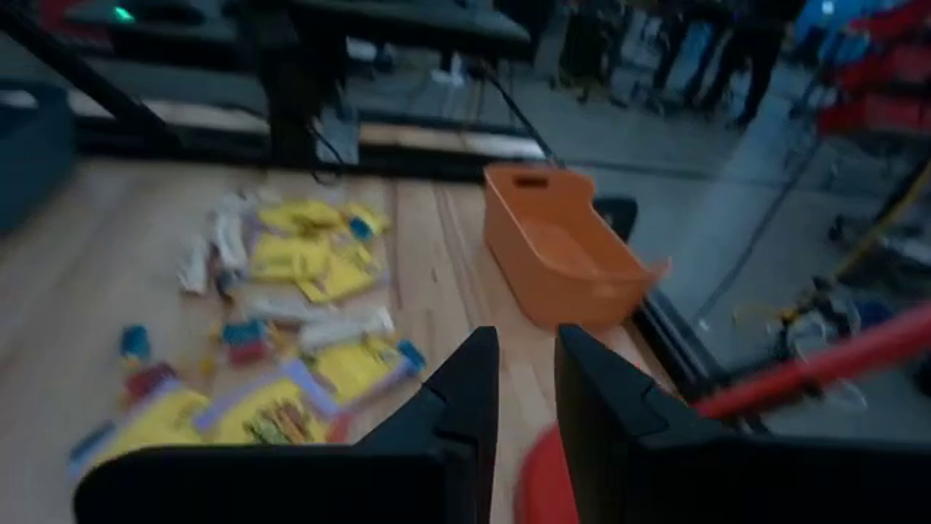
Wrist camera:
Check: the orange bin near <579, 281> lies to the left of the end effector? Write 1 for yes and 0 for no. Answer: 0
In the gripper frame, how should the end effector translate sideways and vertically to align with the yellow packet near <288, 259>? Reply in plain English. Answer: In gripper coordinates, pointing the fingers straight at the yellow packet near <288, 259> calls for a shift of 0.184 metres left and 0.098 metres down.
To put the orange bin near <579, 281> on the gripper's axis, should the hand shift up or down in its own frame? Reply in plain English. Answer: In the gripper's own frame, the vertical direction toward the orange bin near <579, 281> is down.
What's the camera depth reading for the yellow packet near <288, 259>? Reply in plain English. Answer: The image puts the yellow packet near <288, 259> at a depth of 0.450 metres.
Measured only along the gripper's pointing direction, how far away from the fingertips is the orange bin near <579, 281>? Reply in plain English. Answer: Projected onto the approach axis, the distance from the fingertips to the orange bin near <579, 281> comes to 0.283 metres.
